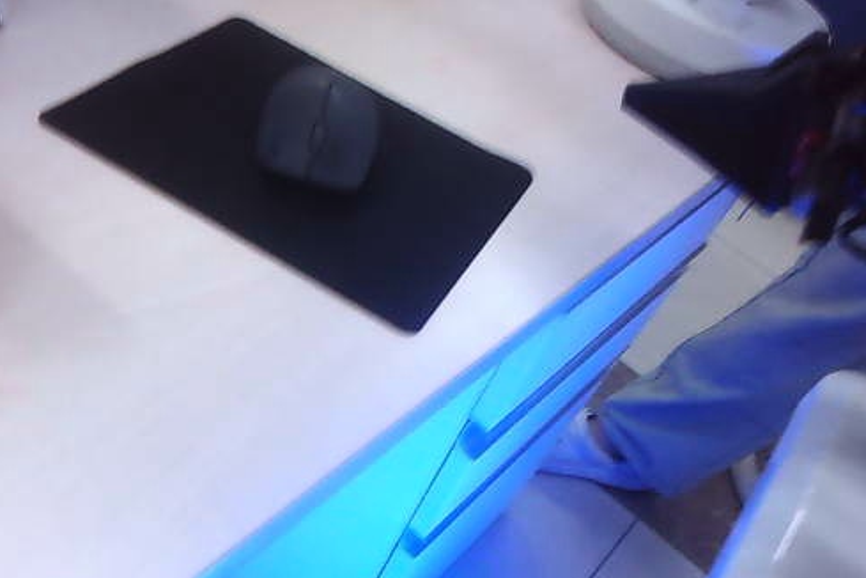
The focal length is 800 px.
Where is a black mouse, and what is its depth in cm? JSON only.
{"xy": [316, 139], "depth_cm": 40.8}
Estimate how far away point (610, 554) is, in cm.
127.9
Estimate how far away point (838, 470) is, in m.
0.387
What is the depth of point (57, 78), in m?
0.431
